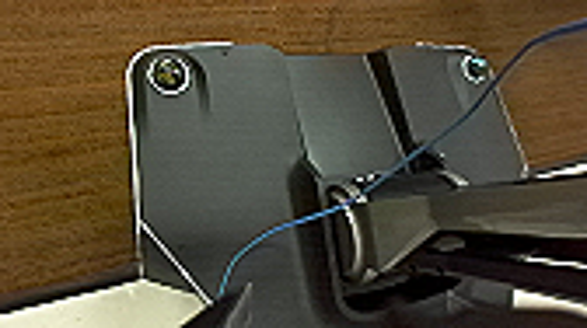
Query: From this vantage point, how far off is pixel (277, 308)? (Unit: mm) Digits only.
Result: 389
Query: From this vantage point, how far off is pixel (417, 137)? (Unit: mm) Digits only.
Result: 529
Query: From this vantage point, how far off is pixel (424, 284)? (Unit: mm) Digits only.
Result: 445
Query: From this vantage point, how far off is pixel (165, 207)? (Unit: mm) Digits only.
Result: 392
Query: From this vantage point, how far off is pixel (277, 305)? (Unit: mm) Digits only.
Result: 390
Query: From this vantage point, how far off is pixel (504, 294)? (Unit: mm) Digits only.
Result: 498
